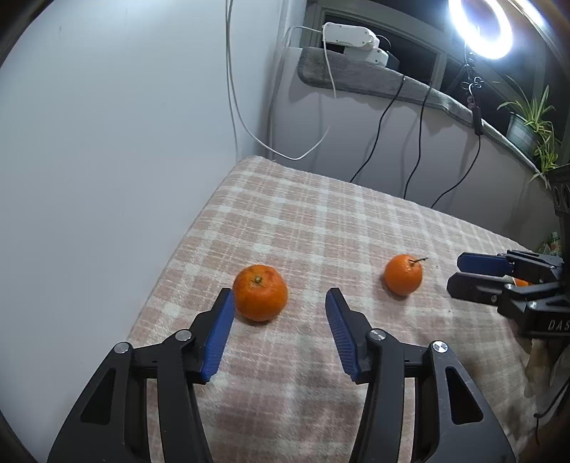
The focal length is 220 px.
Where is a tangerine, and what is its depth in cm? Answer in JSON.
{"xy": [260, 293], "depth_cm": 13.4}
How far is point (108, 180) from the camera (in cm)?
8.7
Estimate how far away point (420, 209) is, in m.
0.284
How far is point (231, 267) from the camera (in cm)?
17.6
